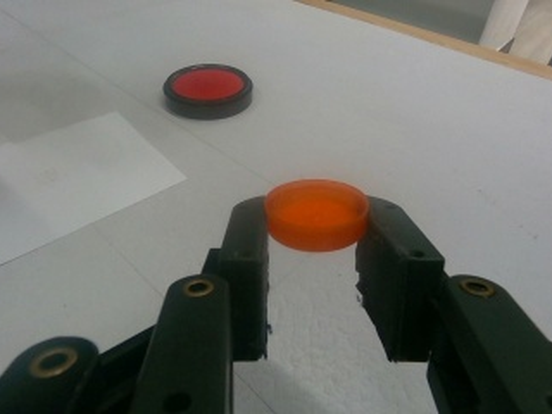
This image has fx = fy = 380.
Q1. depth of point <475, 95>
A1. Roughly 31.8 centimeters.

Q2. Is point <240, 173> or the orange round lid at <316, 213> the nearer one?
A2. The orange round lid at <316, 213>.

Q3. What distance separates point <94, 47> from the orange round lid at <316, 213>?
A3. Roughly 35.9 centimeters.

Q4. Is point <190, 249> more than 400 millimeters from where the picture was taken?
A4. No.

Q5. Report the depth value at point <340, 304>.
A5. Roughly 16.9 centimeters.

